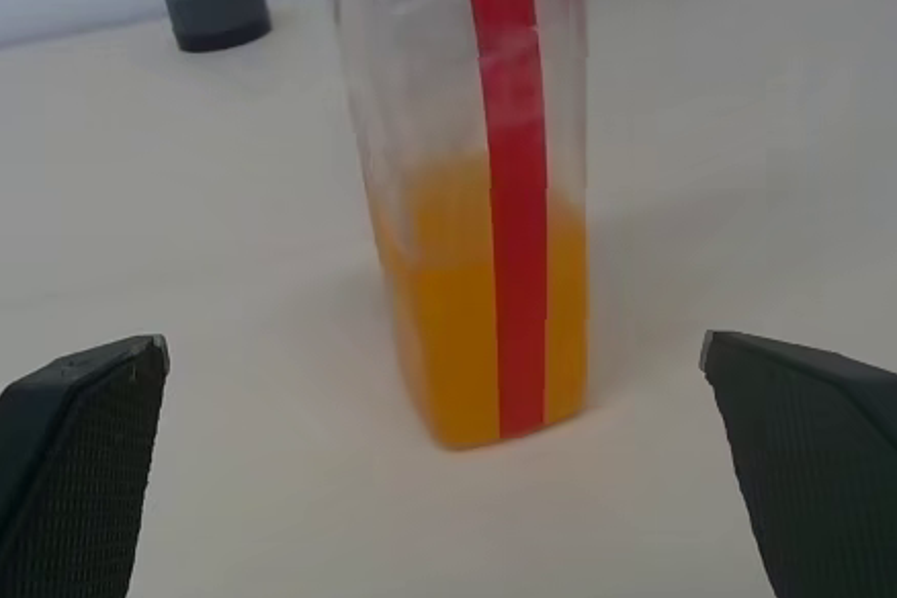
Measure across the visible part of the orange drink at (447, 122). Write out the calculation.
Physical span: about 4.8 cm
Opposite edges: (355, 126), (584, 117)
Apparent span = sqrt((584 - 355)^2 + (126 - 117)^2) = 229 px
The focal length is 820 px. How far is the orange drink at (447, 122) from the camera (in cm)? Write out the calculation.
Distance from the camera = focal length * physical span / apparent span = 820 * 4.8 / 229 = 17.2 cm
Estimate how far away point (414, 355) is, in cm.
20.4
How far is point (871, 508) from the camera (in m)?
0.070
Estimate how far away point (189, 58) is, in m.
0.559
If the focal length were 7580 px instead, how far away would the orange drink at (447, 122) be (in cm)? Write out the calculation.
Distance from the camera = focal length * physical span / apparent span = 7580 * 4.8 / 229 = 158.9 cm
